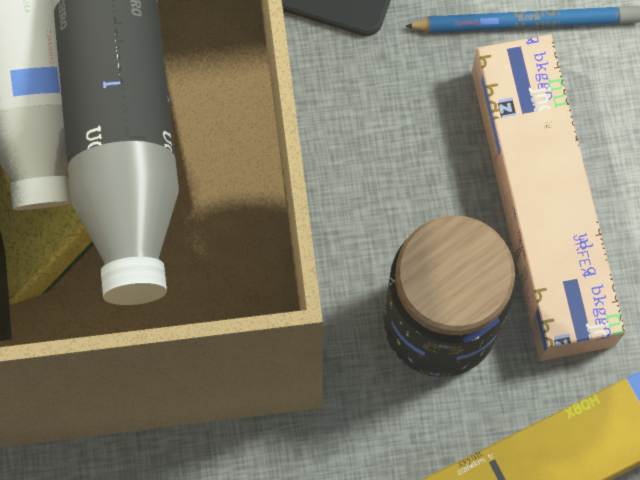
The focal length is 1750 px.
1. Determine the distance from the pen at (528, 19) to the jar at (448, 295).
9.1 inches
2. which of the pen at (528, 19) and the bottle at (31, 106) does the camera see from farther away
the pen
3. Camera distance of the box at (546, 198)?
38.8 inches
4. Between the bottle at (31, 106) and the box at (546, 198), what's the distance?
11.7 inches
